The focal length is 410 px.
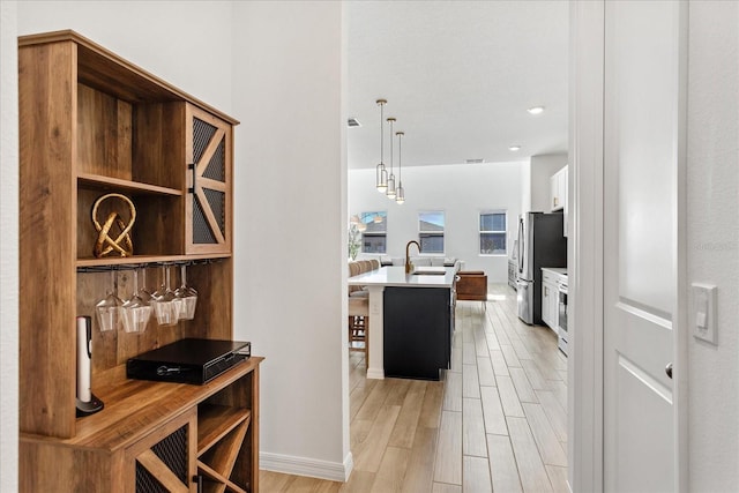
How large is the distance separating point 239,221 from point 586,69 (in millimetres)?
1807

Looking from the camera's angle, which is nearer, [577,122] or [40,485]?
[40,485]

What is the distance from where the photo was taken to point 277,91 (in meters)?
2.16

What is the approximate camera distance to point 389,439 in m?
2.54

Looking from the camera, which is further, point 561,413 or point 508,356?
point 508,356

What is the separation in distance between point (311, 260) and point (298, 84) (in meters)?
0.92

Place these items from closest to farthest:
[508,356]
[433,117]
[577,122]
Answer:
[577,122], [508,356], [433,117]

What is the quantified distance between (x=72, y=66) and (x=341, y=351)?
1571 millimetres

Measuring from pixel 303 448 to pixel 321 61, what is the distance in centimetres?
202

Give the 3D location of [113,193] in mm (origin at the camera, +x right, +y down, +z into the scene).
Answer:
(-897, -186, 1434)

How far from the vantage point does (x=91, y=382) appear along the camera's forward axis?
1391 millimetres

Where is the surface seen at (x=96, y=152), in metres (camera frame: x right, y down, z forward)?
(-0.96, -0.33, 1.43)

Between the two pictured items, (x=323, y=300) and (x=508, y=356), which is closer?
(x=323, y=300)

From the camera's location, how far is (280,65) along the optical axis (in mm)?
2154

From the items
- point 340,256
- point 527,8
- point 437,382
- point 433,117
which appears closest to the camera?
point 340,256

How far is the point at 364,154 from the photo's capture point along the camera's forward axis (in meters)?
7.77

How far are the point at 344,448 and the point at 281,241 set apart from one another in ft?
3.70

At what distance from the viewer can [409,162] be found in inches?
339

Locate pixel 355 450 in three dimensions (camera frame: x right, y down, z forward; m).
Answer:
(-0.08, 1.20, 2.41)

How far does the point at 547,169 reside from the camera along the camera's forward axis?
748 centimetres

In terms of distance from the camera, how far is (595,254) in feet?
5.56

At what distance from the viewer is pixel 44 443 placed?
3.45ft

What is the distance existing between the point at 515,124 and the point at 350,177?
671 cm
